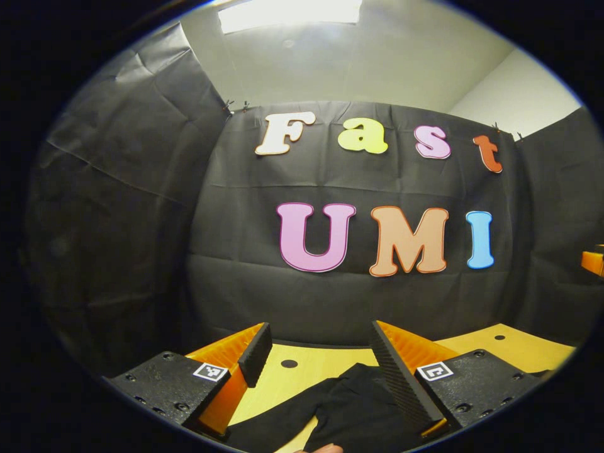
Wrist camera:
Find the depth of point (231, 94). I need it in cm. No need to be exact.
Around 183 cm.
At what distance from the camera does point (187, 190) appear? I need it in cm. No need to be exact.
Estimated at 75 cm.
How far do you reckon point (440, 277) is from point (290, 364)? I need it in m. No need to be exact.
Around 0.65 m.
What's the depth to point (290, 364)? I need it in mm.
Maybe 471 mm.
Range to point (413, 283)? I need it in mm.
Point (413, 283) sits about 636 mm away.
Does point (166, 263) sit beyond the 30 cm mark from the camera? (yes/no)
yes
